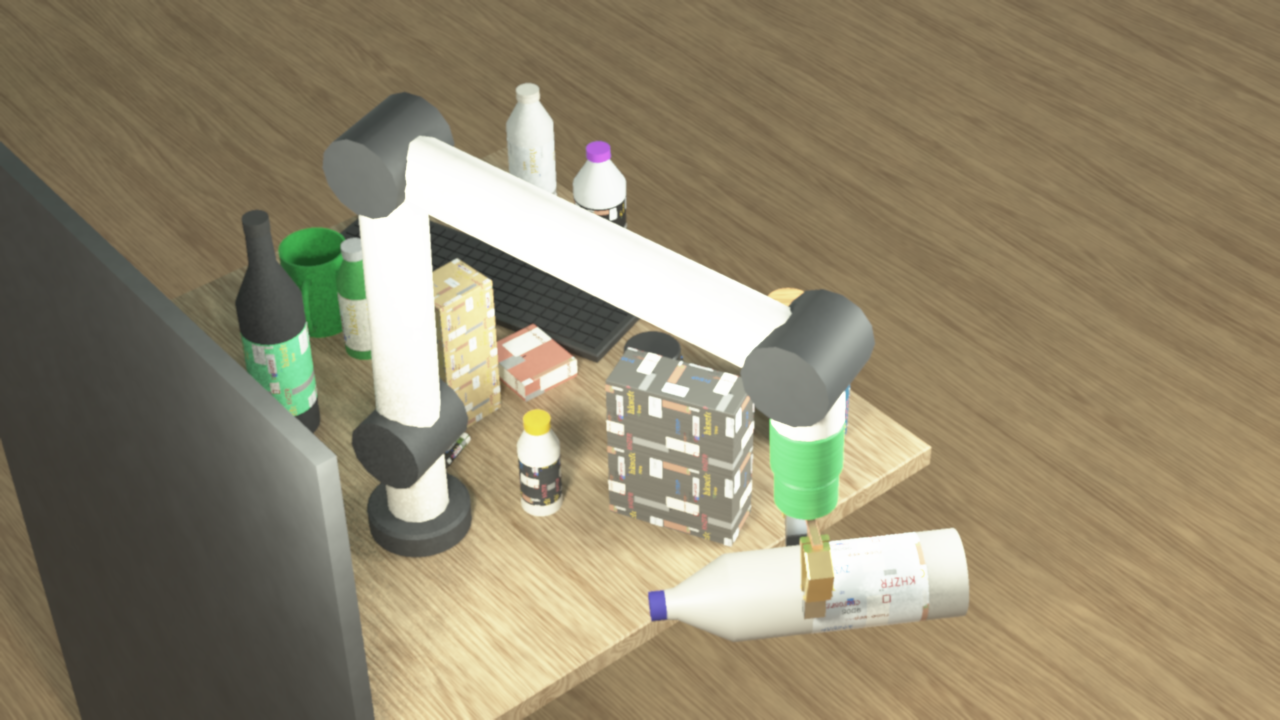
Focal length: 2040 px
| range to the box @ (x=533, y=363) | 2.48 m. |
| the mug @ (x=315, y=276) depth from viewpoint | 2.50 m. |
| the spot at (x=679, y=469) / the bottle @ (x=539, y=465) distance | 0.16 m. |
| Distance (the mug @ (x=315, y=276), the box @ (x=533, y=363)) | 0.29 m. |
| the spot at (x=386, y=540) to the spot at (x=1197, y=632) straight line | 1.44 m. |
